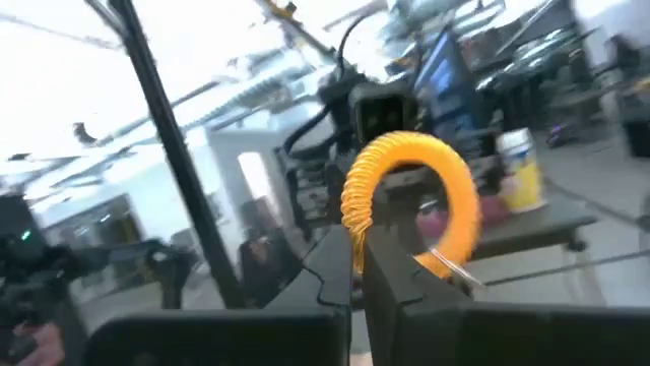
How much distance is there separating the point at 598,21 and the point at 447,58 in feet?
17.591

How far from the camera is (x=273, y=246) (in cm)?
174.1

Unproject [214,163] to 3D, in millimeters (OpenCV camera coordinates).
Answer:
(-1553, -318, 4774)

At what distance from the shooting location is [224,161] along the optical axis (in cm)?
476.9

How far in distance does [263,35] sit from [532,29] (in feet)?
12.427

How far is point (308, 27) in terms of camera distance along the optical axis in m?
2.465

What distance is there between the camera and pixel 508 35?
4.685 meters

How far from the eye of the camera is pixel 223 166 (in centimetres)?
478.5

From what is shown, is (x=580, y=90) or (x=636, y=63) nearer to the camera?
(x=636, y=63)

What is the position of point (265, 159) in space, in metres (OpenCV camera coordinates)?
(-0.816, -0.377, 4.781)

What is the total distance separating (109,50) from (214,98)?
1.477 m

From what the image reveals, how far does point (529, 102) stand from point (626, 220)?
2.695 m

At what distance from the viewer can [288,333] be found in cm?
3.5

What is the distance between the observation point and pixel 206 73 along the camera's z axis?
12.954 ft

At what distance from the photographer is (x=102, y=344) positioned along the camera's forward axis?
0.035 meters

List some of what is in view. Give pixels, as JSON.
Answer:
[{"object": "orange coiled spring keychain", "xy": [411, 204]}]

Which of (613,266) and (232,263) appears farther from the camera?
(613,266)

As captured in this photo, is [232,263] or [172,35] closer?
[232,263]
